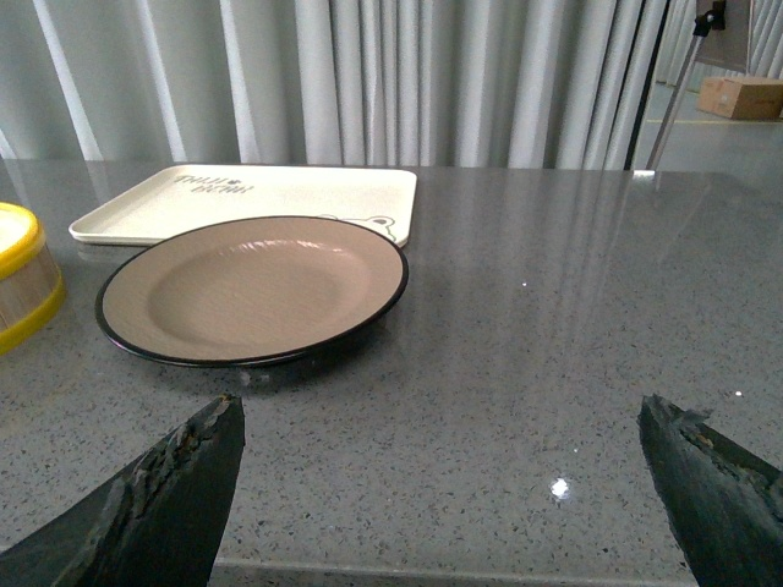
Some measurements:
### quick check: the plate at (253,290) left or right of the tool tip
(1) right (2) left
(2) left

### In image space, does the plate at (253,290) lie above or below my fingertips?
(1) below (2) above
(2) above

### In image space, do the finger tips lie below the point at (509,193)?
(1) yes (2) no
(1) yes

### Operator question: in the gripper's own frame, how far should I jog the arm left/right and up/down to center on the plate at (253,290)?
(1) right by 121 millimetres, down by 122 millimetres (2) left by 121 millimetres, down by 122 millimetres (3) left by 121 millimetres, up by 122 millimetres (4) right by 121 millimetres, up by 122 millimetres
(2) left by 121 millimetres, down by 122 millimetres

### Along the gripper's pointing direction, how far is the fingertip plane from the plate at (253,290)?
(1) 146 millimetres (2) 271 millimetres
(2) 271 millimetres

